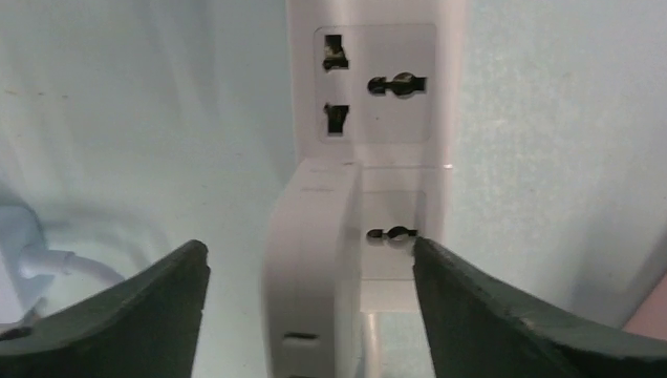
<question>Tell me how far into the scene point (x=66, y=231) sits, measured from the camera.</question>
<answer>about 7.4 inches</answer>
<question>how far apart point (x=66, y=231) and point (x=31, y=35)</question>
<answer>about 3.2 inches</answer>
<question>Between point (x=520, y=40) and point (x=597, y=255), how much farther out is the latter?</question>
<answer>about 1.2 inches</answer>
<question>need distance point (x=291, y=317) to point (x=520, y=40)</question>
<answer>about 4.7 inches</answer>
